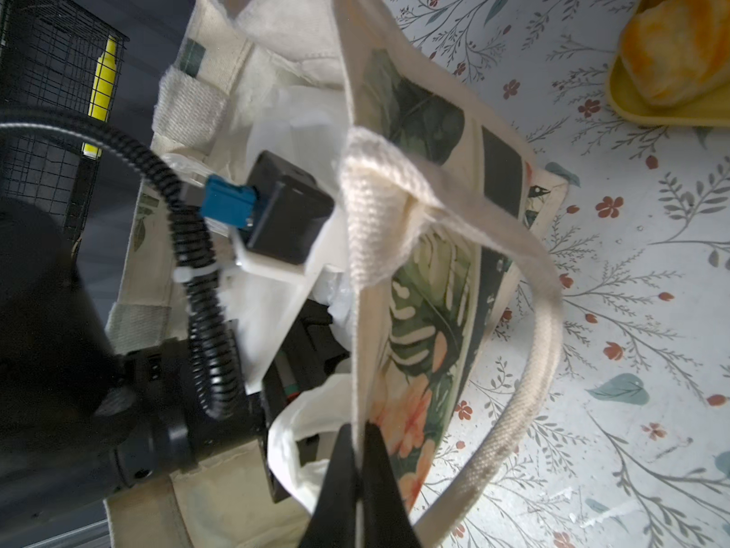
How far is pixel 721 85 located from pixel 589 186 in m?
0.083

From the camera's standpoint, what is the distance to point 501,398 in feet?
0.891

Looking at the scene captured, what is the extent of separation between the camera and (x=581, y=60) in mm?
258

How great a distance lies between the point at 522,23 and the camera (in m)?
0.296

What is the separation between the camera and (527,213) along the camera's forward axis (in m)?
0.268

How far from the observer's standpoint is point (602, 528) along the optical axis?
21.8 cm

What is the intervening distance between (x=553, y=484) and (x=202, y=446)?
0.252 m

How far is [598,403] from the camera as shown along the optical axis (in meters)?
0.227

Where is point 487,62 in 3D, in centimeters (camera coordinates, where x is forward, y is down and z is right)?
(31.7, -20.6, 12.7)

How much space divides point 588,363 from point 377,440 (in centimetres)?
22.3

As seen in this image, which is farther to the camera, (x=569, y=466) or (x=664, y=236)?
(x=569, y=466)

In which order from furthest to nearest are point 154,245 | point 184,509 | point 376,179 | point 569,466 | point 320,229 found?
point 569,466 → point 154,245 → point 184,509 → point 320,229 → point 376,179

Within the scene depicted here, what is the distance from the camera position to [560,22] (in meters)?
0.272

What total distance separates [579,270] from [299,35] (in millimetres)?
246

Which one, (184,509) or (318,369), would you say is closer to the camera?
(318,369)

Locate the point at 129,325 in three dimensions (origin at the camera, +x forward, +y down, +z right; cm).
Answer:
(20.6, 3.2, -15.9)

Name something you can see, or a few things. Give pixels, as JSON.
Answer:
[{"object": "white plastic bag", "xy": [292, 133]}, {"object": "canvas tote", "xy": [417, 304]}]

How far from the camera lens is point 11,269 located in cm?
8.2
